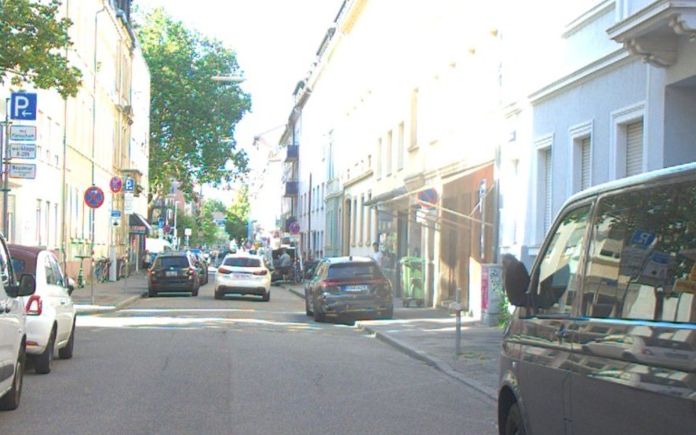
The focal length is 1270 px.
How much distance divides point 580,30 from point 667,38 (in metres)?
4.97

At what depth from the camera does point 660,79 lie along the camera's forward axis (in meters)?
17.5

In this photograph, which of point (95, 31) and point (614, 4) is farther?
point (95, 31)

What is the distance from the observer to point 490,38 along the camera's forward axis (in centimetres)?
2920

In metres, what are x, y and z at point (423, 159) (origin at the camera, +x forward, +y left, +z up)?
(37.59, -2.20, 1.63)

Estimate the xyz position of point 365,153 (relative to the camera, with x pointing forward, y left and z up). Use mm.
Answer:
(53577, -718, 2548)

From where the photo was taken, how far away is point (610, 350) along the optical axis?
6086mm

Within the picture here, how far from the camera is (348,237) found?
61.4m

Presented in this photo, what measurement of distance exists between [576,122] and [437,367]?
560 centimetres

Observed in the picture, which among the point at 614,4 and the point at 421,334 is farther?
the point at 421,334

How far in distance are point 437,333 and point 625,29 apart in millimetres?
8682

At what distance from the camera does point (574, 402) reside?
6692 mm

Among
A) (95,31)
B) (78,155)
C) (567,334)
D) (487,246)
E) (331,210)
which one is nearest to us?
(567,334)

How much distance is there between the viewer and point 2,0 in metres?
29.4

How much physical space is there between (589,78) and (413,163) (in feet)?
60.1

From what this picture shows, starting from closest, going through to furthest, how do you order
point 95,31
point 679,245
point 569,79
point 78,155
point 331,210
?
point 679,245 → point 569,79 → point 78,155 → point 95,31 → point 331,210

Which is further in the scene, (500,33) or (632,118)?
(500,33)

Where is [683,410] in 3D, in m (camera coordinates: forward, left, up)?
(5.16, -1.34, -0.74)

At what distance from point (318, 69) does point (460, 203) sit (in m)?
46.2

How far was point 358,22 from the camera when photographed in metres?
57.8

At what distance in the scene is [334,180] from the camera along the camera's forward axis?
65.7m

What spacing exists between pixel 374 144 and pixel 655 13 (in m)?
34.4

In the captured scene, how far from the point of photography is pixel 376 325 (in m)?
26.7
